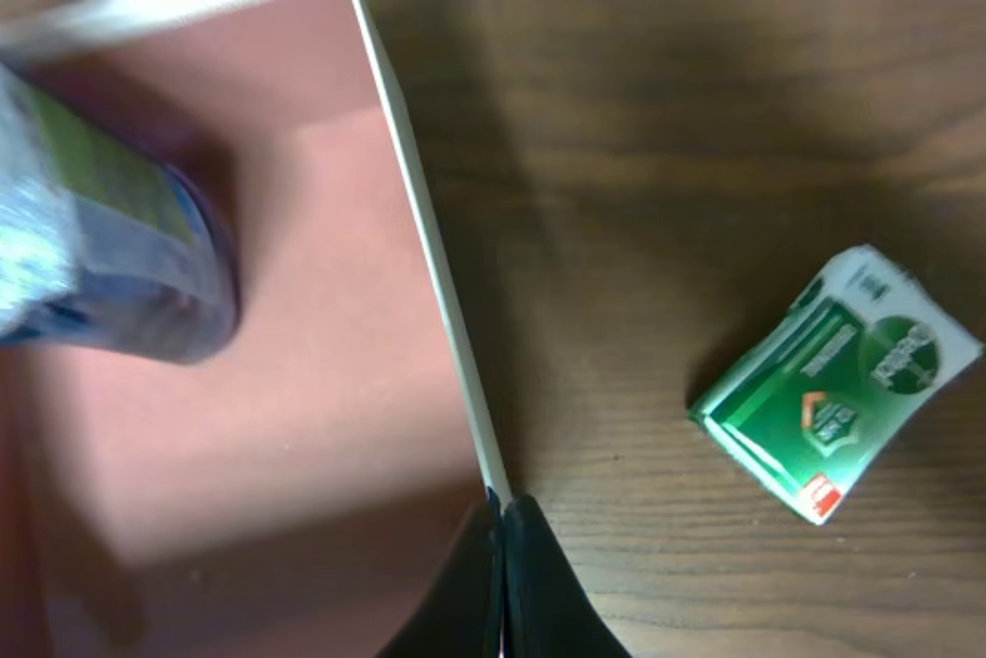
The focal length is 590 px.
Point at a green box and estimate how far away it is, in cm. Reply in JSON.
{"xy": [813, 401], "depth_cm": 20.3}
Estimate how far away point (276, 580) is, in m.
0.229
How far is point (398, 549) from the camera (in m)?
0.229
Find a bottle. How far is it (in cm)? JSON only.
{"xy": [79, 245], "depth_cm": 15.1}
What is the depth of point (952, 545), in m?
0.223
